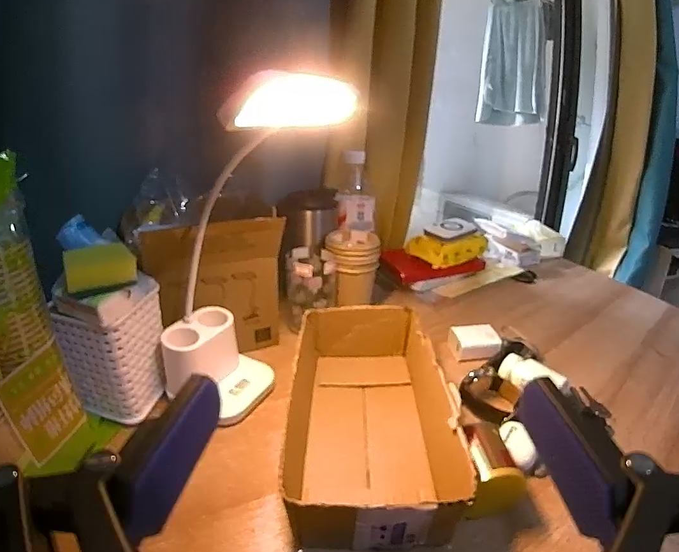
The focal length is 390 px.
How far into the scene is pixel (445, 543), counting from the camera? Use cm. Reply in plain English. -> I'd say 23.1 cm.
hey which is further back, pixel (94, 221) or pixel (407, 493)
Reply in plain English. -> That would be pixel (94, 221).
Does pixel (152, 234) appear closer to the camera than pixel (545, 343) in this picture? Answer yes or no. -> yes
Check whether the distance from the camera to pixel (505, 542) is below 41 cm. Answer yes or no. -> yes
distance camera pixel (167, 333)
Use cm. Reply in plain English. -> Around 36.7 cm.
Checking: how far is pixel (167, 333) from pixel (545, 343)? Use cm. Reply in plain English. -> Somewhere around 48.5 cm.
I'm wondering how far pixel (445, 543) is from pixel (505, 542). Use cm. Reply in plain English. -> Straight line: 5.1 cm.
